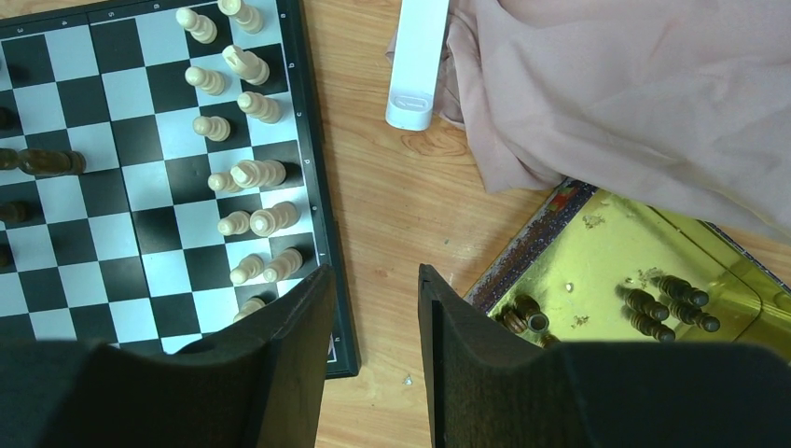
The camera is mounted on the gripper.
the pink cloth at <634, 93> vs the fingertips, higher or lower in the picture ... higher
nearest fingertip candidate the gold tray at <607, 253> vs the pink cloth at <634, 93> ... the pink cloth
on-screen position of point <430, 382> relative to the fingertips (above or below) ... below
